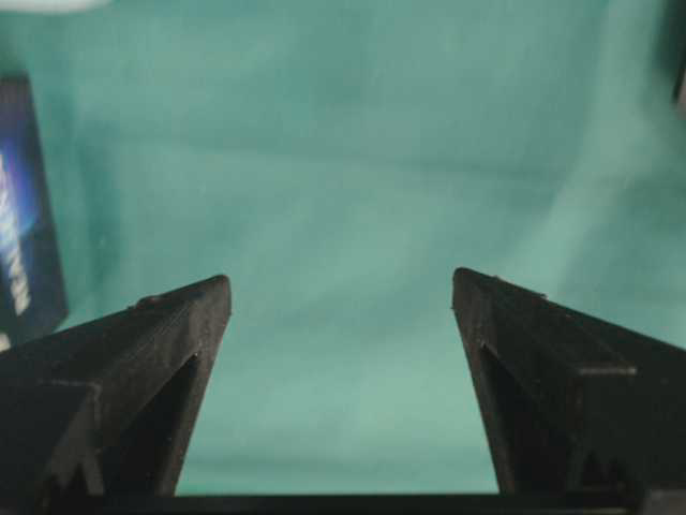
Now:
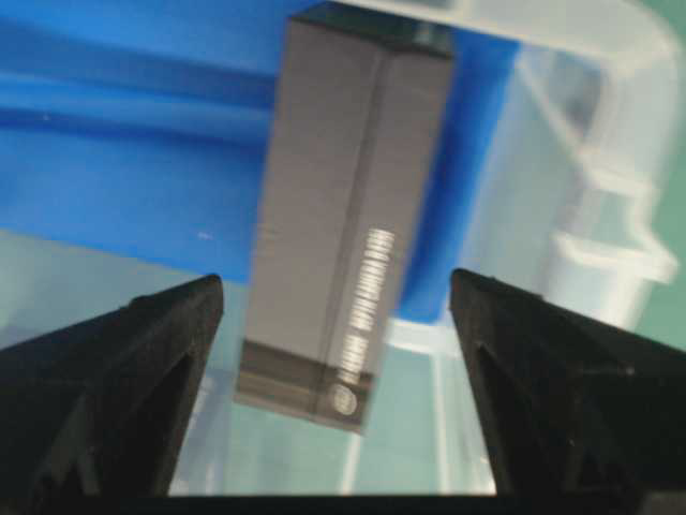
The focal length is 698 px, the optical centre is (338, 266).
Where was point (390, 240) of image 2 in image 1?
out of view
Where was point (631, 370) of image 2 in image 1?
on the gripper
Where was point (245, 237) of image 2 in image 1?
out of view
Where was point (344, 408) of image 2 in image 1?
out of view
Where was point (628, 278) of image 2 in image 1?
out of view
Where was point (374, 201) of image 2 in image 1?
out of view
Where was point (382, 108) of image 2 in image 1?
out of view
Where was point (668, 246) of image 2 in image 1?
out of view
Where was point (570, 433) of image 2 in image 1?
on the gripper
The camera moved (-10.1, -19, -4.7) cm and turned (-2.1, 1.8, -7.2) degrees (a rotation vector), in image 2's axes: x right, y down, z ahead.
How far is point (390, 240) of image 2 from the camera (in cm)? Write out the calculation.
Same point in image 1: out of view, so can't triangulate
Depth ≈ 23.0 cm
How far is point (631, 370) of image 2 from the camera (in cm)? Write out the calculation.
Same point in image 1: it moves with the camera, so can't triangulate
Depth ≈ 9.3 cm
